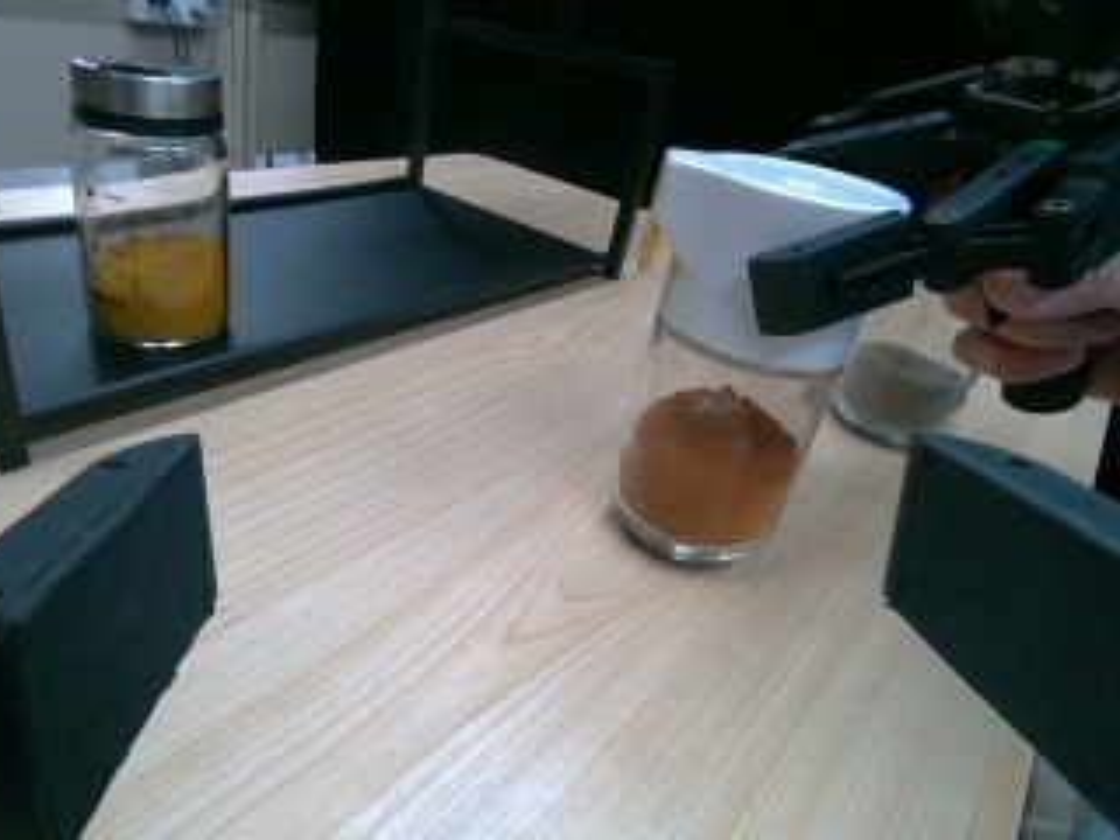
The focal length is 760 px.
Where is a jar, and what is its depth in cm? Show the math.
Pixel: (148, 166)
Opposite edges: (75, 201), (225, 201)
Apparent span = 225 - 75 = 150 px
Actual span ≈ 6.0 cm
Distance from the camera = focal length · actual span / apparent span = 760 · 6.0 / 150 = 30.4 cm
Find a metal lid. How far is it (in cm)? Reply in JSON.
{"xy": [127, 89], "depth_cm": 28.5}
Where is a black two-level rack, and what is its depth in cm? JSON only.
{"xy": [369, 257], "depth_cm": 47.9}
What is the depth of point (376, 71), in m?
1.449
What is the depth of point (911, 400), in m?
0.379
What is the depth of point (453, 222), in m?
0.574
